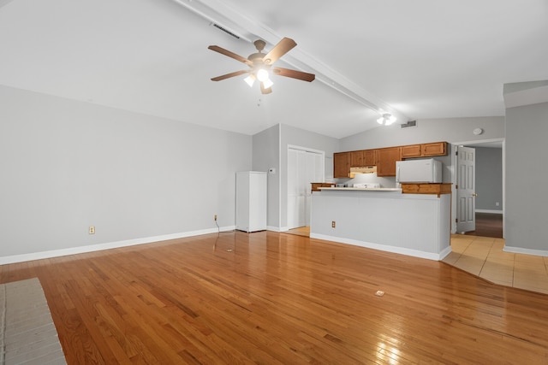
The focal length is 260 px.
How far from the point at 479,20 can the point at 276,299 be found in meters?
3.22

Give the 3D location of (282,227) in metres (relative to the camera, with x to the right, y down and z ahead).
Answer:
(0.19, 1.06, 6.09)

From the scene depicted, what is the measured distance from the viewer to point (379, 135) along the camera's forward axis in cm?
689

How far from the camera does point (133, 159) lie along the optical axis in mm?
4738

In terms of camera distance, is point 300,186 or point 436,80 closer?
point 436,80

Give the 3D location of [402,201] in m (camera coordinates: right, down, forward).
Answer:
(2.03, 0.30, 4.11)

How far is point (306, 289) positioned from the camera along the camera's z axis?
8.95 ft

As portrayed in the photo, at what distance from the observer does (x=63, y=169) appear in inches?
158

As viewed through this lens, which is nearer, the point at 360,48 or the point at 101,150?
the point at 360,48

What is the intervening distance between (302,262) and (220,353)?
210 cm

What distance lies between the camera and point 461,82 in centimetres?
384

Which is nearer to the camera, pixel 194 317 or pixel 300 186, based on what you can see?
pixel 194 317

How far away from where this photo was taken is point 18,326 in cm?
202

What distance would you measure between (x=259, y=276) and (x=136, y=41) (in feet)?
10.1

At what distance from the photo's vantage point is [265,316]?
217 cm

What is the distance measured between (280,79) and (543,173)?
4.40 m

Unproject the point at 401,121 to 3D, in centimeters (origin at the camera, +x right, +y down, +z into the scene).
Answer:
(307, -147, 627)

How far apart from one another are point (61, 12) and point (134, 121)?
239 centimetres

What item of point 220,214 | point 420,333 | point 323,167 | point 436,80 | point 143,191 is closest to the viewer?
point 420,333

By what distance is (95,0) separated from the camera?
7.78 ft

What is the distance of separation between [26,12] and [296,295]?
12.3 feet

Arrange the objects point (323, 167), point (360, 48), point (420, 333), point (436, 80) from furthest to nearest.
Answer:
1. point (323, 167)
2. point (436, 80)
3. point (360, 48)
4. point (420, 333)

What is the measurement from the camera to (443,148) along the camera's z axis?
579 cm
